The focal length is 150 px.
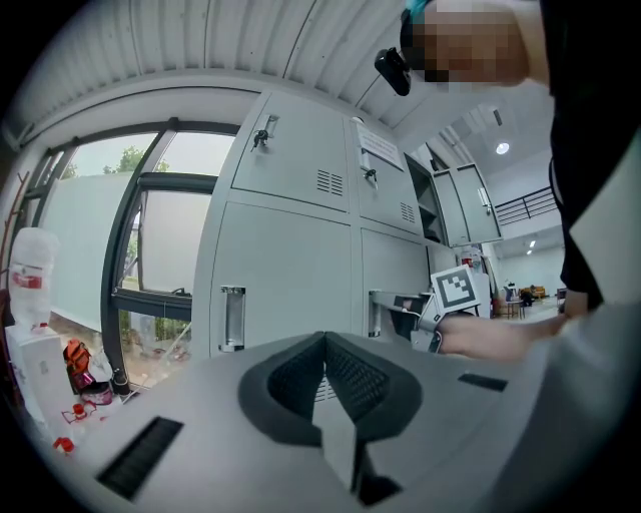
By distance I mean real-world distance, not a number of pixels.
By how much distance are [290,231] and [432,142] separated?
472.4cm

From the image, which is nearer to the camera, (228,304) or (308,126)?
(228,304)

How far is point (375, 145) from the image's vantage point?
46.8 centimetres

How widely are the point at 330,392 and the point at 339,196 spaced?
1.408 ft

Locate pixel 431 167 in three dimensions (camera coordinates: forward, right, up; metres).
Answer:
(1.793, 1.671, 1.350)

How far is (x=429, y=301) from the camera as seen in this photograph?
0.206m

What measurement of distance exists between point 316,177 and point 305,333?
33.3 centimetres

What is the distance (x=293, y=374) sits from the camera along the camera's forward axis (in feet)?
0.217

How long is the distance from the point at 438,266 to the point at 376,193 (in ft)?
1.166

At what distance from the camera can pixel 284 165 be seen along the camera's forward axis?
0.998 feet

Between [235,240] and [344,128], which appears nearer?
[235,240]

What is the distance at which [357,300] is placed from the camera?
31.2 centimetres

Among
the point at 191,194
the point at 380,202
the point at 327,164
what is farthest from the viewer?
the point at 191,194

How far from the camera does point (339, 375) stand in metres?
0.080

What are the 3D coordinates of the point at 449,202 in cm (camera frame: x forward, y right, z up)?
(59.5, 63.8, 26.9)

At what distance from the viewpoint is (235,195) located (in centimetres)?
24.9

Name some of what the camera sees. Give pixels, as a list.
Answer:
- window (90, 230)

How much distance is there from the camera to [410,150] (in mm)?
1290
